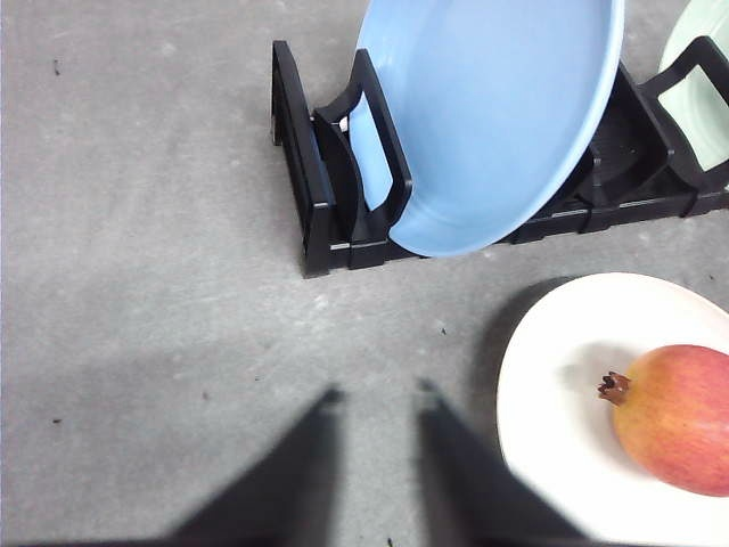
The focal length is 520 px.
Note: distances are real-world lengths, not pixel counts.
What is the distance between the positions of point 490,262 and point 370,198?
95 millimetres

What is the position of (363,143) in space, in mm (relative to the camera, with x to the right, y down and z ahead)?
(-11, -89, 353)

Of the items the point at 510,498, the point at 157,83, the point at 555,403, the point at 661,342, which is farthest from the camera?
the point at 157,83

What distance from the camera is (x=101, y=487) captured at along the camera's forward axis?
0.256m

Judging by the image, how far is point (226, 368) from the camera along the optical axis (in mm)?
293

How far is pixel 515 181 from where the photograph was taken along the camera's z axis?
0.872 ft

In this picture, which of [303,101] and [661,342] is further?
[661,342]

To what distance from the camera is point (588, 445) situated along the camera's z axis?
1.007ft

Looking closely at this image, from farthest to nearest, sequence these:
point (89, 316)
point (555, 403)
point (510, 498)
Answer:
point (555, 403)
point (89, 316)
point (510, 498)

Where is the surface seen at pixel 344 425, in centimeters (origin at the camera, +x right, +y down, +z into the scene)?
(-0.7, 3.0, 10.1)

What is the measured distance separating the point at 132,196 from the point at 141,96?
0.086m

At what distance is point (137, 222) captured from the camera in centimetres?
32.4

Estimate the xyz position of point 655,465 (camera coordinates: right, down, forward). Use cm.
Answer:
(14.3, 10.0, 26.9)

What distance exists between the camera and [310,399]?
0.964ft

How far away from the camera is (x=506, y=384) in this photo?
0.987ft

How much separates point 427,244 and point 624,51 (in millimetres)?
336

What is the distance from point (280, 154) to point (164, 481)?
221mm

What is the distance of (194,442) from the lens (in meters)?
0.273

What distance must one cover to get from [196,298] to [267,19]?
254 millimetres

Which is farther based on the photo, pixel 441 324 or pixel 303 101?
pixel 441 324

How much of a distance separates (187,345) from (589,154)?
0.859ft

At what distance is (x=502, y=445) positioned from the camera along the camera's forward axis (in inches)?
10.90
